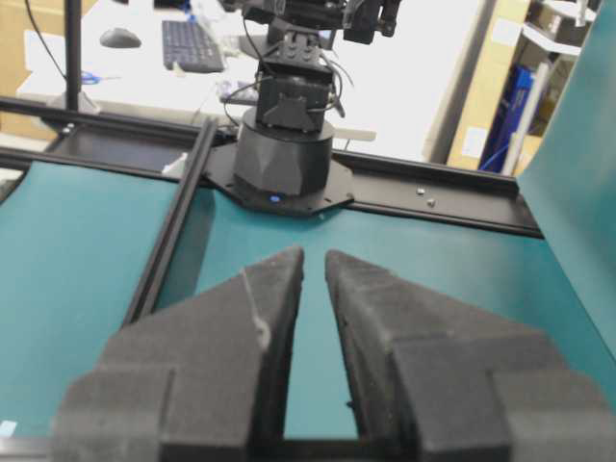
If you measured from the camera, would the surface at (503, 115) or the surface at (601, 381) be closer? Reply in plain English.
The surface at (601, 381) is closest.

From where the camera stands, is the surface at (597, 51) or the surface at (408, 115) closer? Reply in plain English.
The surface at (597, 51) is closer to the camera.

Is the surface at (225, 88) at a shallower depth than the surface at (69, 422)? (Y/N)
N

Say the depth of the surface at (266, 139). Give it in centimeters. Reply in plain English.
The camera is 78 cm from the surface at (266, 139).

Estimate the true distance between the surface at (266, 139) and the surface at (69, 422). Give it in centimeters. Reply in plain English.
Roughly 72 cm in a straight line.

